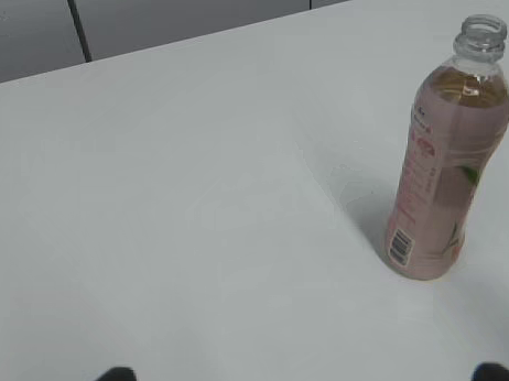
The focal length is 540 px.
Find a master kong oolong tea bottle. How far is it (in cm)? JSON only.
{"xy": [441, 175], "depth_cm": 37.4}
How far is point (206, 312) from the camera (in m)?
0.45
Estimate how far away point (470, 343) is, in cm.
42.7
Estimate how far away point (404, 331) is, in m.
0.43
